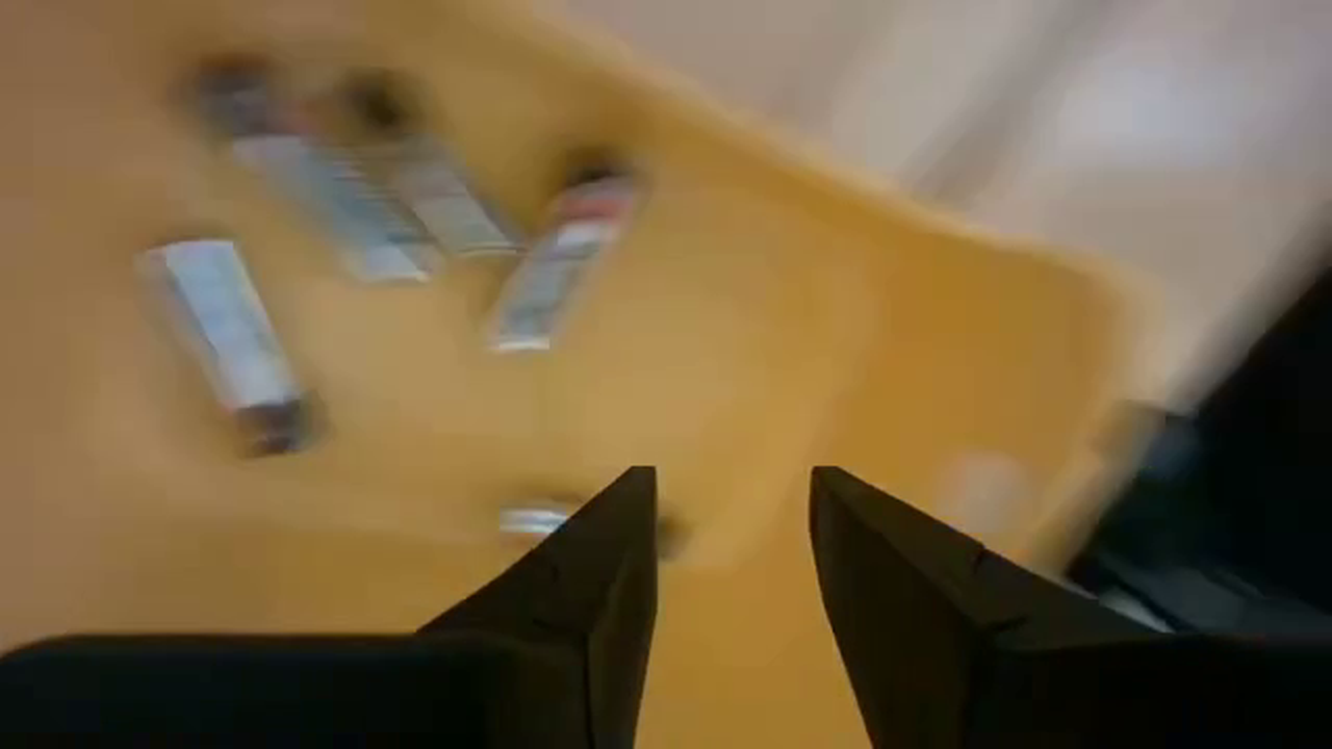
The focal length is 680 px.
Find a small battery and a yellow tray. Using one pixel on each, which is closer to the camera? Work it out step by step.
Small battery: at (196, 269), depth: about 14.1 cm
Yellow tray: at (806, 329), depth: about 20.3 cm
Comparison: 14.1 < 20.3
Answer: small battery
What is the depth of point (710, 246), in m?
0.18
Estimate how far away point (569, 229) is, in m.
0.17
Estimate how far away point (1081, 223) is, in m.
0.22
